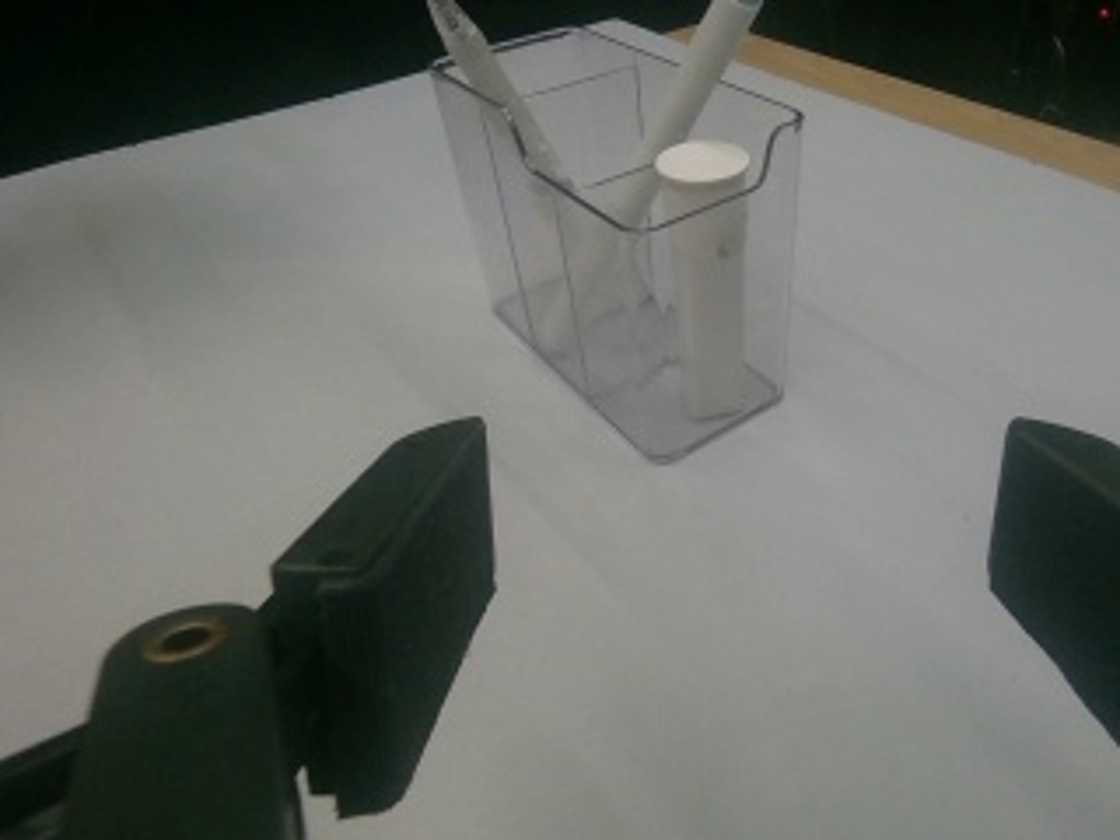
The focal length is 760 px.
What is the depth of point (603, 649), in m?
0.204
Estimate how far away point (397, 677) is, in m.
0.068
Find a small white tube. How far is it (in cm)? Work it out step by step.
Position in the image: (701, 166)
Endpoints: (701, 141), (701, 418)
Apparent size = 418 − 141 = 277 px
Real size ≈ 8.7 cm
Distance from the camera = focal length × real size ÷ apparent size = 760 × 8.7 ÷ 277 = 23.9 cm
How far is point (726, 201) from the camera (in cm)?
20.6
